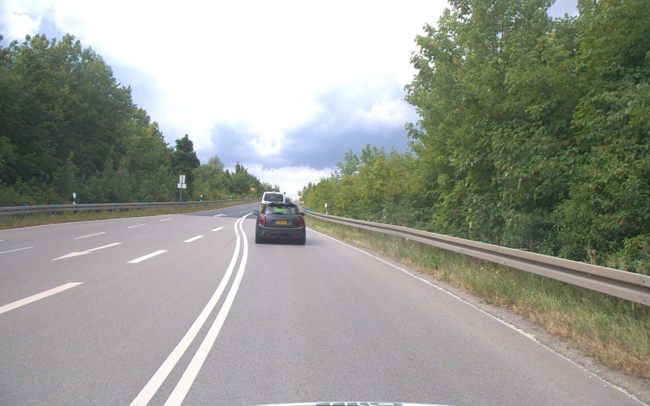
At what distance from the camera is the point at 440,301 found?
8356 millimetres

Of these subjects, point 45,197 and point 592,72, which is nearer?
point 592,72

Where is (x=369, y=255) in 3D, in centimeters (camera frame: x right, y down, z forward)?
(113, 153, 1567)

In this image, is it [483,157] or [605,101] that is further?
[483,157]

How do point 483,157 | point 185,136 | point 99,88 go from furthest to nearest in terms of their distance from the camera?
point 185,136 > point 99,88 > point 483,157

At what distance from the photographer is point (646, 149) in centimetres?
920

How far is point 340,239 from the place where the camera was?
21981mm

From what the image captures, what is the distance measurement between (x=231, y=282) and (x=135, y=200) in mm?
29505

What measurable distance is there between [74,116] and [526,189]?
1381 inches

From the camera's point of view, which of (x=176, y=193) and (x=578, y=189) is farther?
(x=176, y=193)

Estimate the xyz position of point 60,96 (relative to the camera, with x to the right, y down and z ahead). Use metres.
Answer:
(-18.99, -6.95, 38.47)

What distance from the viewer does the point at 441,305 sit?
26.5 ft

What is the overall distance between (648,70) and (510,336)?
26.8ft

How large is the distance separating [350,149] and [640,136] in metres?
31.0

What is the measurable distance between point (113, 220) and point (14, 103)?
1032 centimetres

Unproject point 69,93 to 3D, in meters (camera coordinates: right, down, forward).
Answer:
(-18.41, -7.17, 38.59)

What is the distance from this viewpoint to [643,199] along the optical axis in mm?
8514

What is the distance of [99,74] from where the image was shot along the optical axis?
40497 mm

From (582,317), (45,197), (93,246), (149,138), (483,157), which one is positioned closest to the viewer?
(582,317)

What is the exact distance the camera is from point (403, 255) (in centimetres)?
1474

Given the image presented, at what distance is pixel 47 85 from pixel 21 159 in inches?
335

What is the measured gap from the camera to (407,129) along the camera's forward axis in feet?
62.2

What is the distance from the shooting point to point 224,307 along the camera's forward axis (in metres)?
7.79
